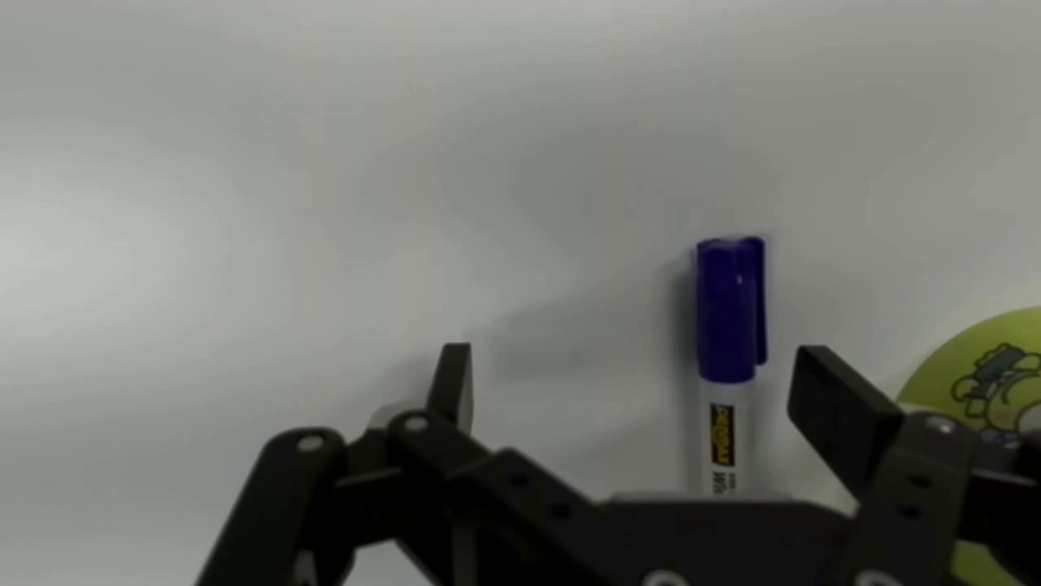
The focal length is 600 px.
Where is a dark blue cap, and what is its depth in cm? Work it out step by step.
Position in the image: (728, 259)
Edge pixels: (727, 239), (731, 382)
Size in pixels = sqrt((731 - 727)^2 + (382 - 239)^2) = 143 px
True size: about 3.8 cm
Distance = focal length * true size / size in pixels = 600 * 3.8 / 143 = 15.9 cm
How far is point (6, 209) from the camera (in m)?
0.158
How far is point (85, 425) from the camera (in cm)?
17.6
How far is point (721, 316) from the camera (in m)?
0.157
